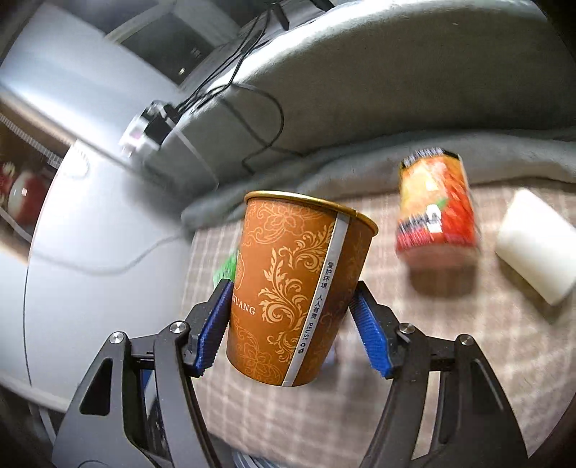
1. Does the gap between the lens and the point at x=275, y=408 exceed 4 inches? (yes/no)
Yes.
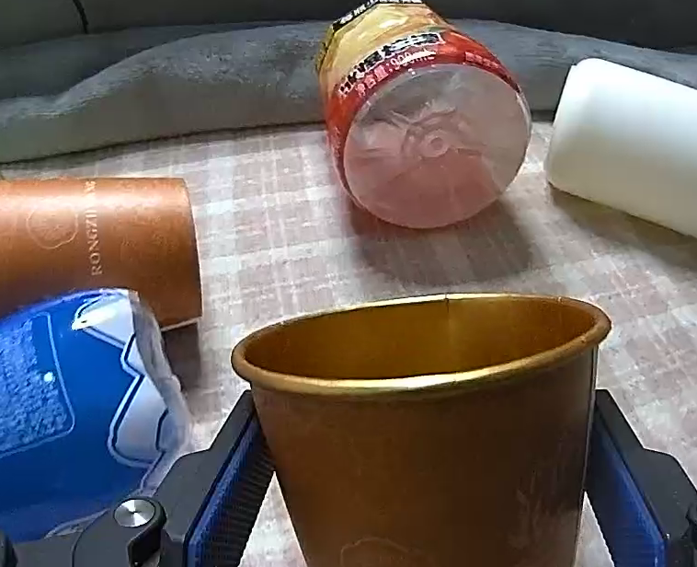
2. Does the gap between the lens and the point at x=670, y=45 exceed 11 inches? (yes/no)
Yes.
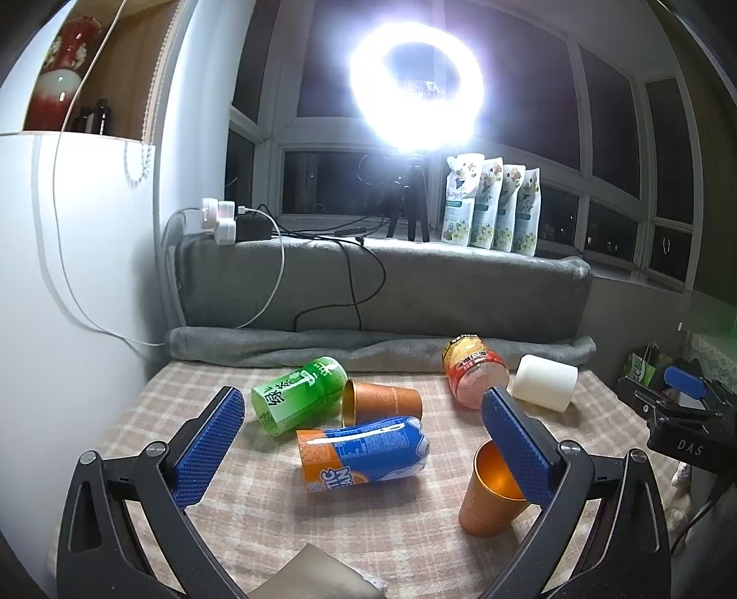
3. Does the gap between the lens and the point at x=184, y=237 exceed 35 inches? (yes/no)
No.
